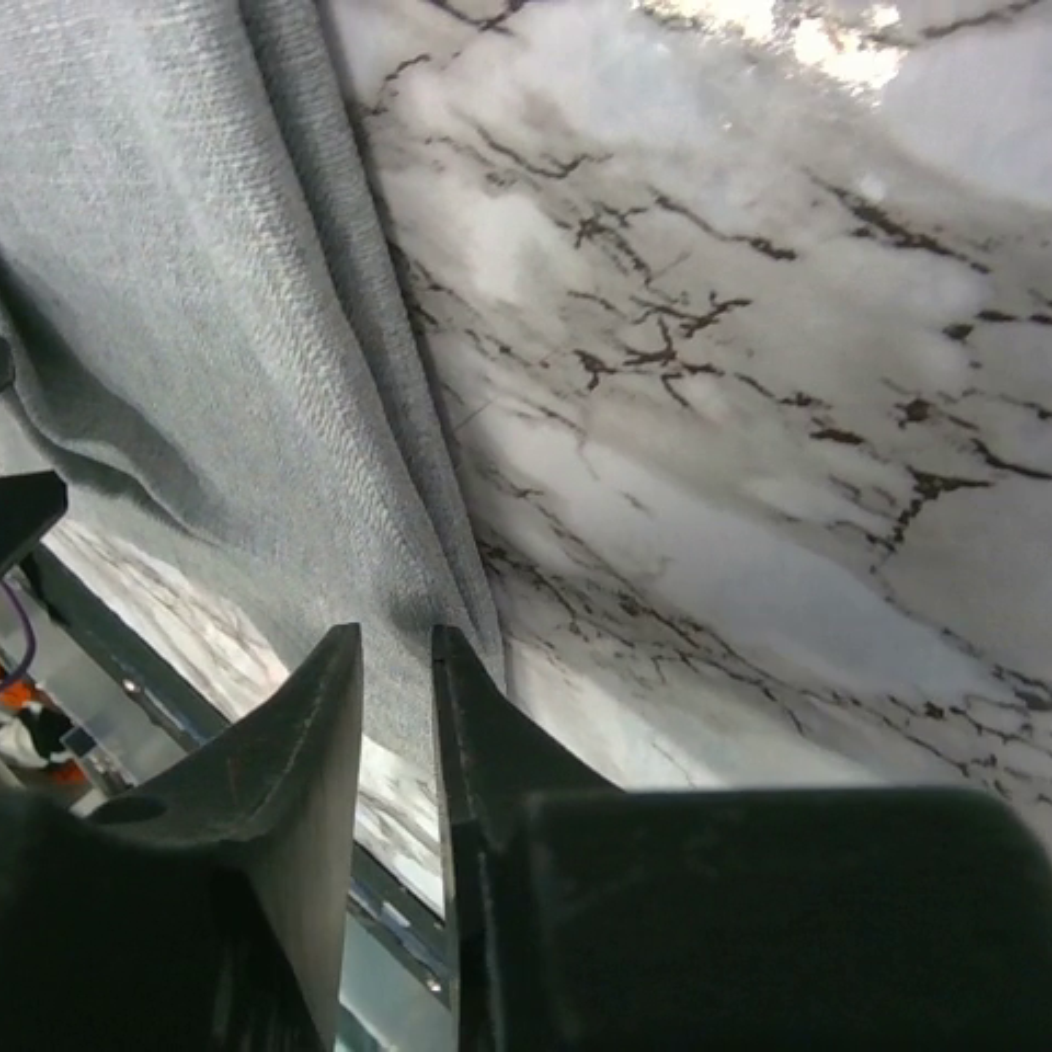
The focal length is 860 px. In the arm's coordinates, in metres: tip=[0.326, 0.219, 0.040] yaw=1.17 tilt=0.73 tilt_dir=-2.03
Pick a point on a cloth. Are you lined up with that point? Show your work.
Cloth: at (110, 185)
Where the gripper would land if it went straight down: (460, 585)
Gap right in the picture ≈ -0.085 m
Gap up in the picture ≈ 0.050 m
Picture right, in the arm's axes = (cos(yaw), sin(yaw)) = (cos(1.17), sin(1.17)) = (0.390, 0.921)
Picture up, in the arm's axes = (-sin(yaw), cos(yaw)) = (-0.921, 0.390)
Move = gap right * picture right + gap up * picture up = -0.085 * (0.390, 0.921) + 0.050 * (-0.921, 0.390) = (-0.079, -0.059) m
Target = tip + move = (0.326, 0.219) + (-0.079, -0.059) = (0.247, 0.160) m
Distance to move = sqrt((-0.079)^2 + (-0.059)^2) = 0.099 m
Lined up (within 0.02 m)? 0.099 >= 0.02, so no
